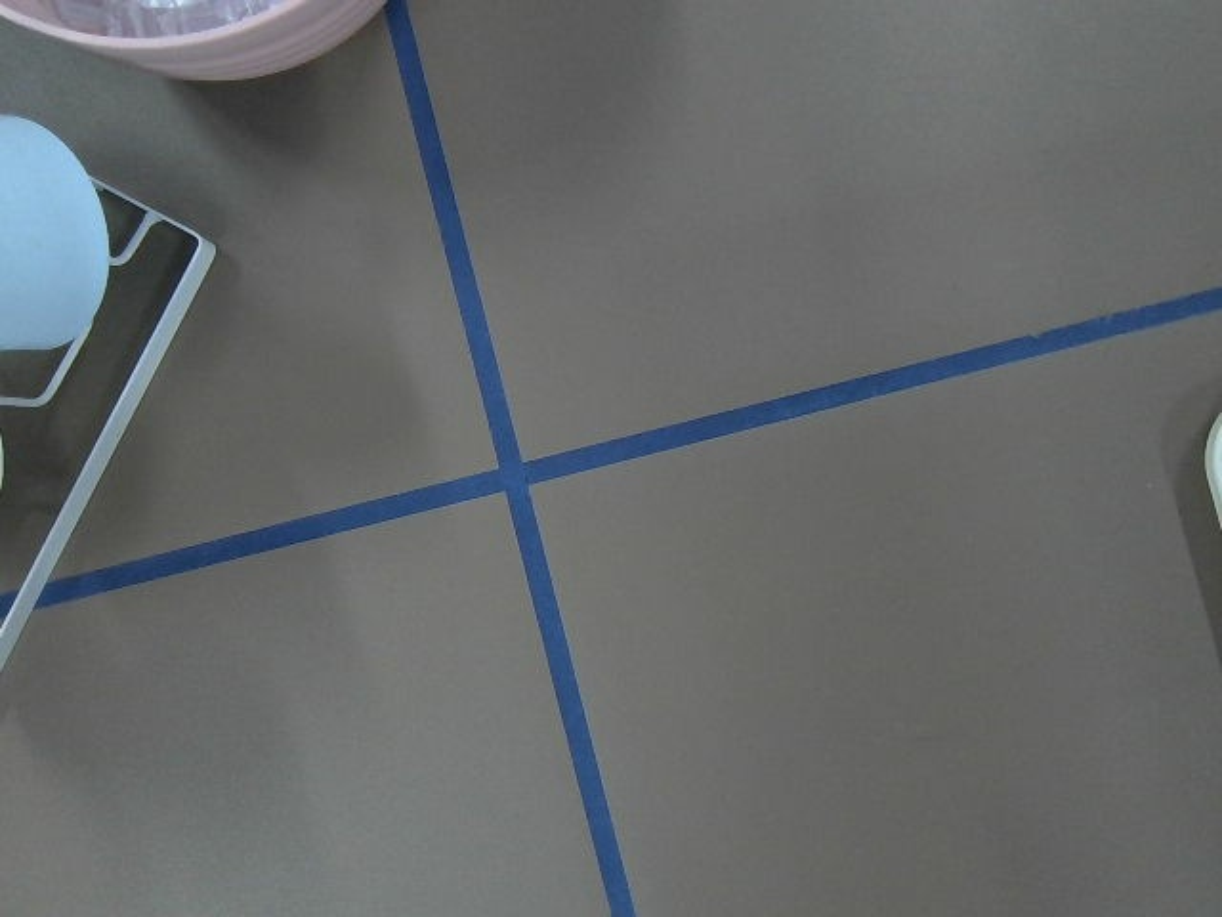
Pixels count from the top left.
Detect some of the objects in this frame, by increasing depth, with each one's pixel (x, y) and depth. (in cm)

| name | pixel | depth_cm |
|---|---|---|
| light blue cup | [54, 255] | 27.6 |
| pink bowl | [283, 37] | 30.6 |
| white wire dish rack | [65, 413] | 37.6 |

